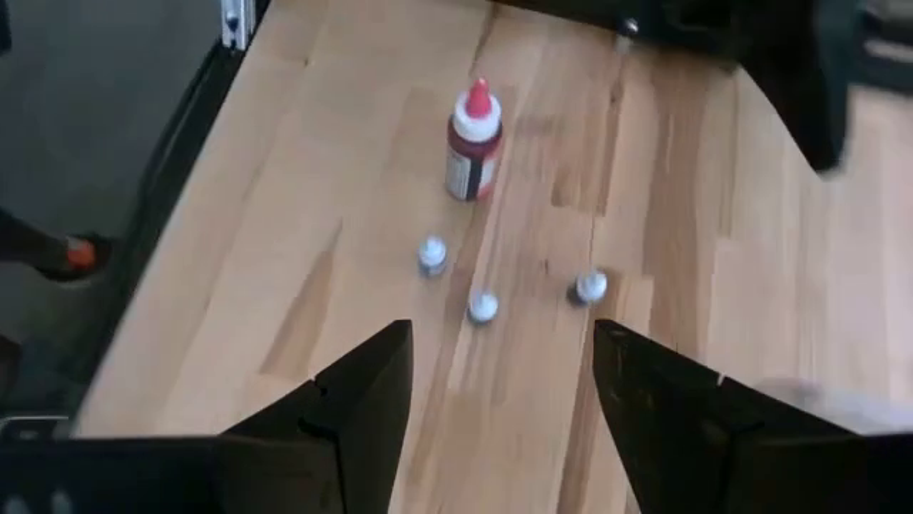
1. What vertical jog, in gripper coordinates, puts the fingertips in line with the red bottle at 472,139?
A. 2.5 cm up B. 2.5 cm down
A
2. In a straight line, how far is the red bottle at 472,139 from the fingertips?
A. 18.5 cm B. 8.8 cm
A
